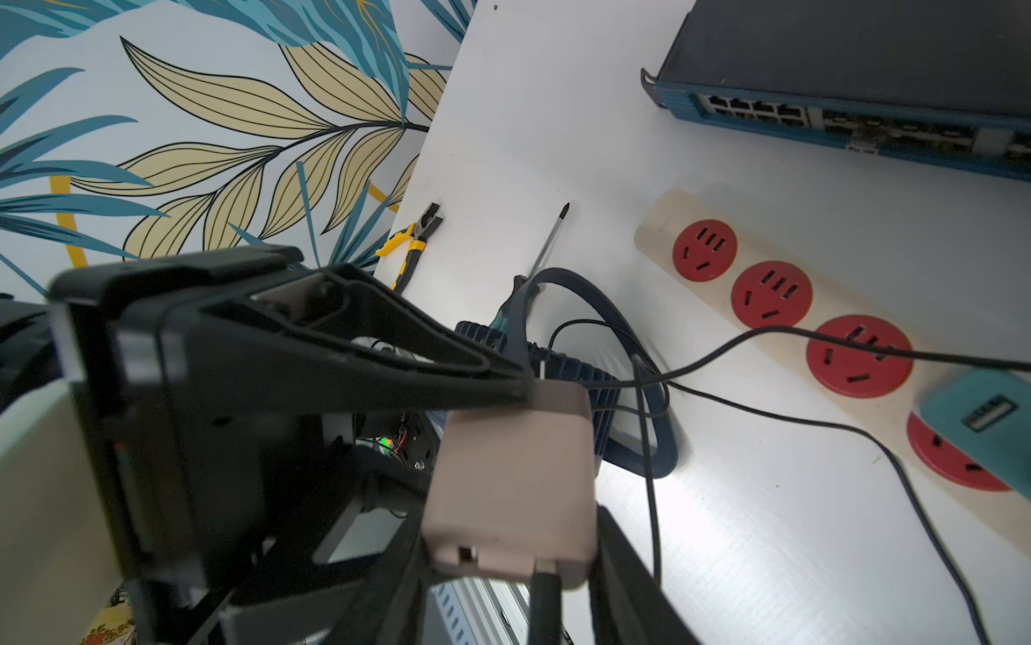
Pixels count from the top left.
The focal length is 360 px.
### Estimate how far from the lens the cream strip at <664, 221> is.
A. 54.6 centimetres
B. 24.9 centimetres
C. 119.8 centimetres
B

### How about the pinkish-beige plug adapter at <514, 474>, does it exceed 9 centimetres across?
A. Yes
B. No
B

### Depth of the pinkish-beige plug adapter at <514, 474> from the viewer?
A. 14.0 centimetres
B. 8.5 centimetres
B

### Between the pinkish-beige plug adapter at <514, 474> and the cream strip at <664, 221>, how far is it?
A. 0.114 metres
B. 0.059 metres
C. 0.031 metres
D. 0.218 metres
D

